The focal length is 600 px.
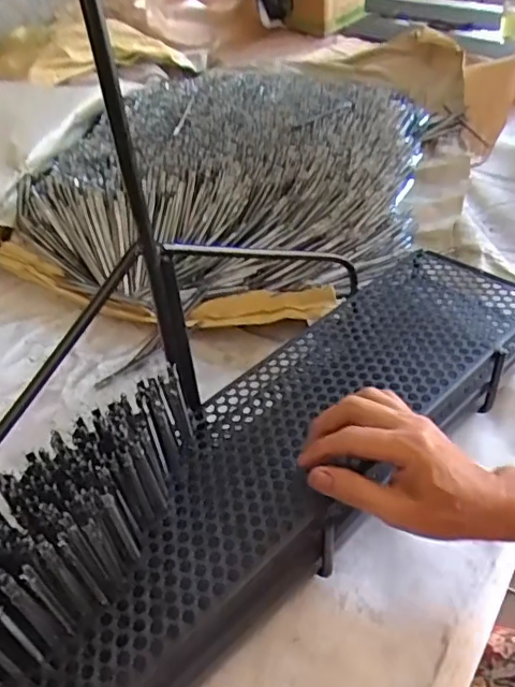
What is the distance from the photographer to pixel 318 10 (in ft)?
4.63

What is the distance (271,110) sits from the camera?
0.86 metres

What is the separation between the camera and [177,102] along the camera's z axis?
882 mm

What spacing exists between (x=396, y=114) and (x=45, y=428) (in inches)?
26.76

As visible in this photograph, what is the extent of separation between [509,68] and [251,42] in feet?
2.19

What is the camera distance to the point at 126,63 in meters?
1.01

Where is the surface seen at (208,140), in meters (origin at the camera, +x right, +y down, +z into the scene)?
(-0.063, -0.263, 0.772)

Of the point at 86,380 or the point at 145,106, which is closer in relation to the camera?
the point at 86,380

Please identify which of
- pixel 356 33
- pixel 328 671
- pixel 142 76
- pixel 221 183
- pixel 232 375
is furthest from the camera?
pixel 356 33

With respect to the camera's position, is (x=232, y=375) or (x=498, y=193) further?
(x=498, y=193)

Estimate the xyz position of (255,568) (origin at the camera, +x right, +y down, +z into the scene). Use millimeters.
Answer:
(-1, 140, 372)

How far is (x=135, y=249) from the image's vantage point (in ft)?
1.21

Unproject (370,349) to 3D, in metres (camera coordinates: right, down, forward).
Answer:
(0.098, 0.005, 0.517)

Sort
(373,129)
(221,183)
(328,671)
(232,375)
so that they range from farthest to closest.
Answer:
(373,129) > (221,183) > (232,375) > (328,671)

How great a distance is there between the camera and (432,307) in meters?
0.55

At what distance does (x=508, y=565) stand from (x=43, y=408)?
0.44 metres

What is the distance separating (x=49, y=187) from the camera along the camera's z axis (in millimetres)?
741

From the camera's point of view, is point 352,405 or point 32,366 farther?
point 32,366

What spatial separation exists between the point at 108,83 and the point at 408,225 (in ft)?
1.81

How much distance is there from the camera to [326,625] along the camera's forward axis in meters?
0.42

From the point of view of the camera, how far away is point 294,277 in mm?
689

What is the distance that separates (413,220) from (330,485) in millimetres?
507

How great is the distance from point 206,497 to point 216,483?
0.01 metres
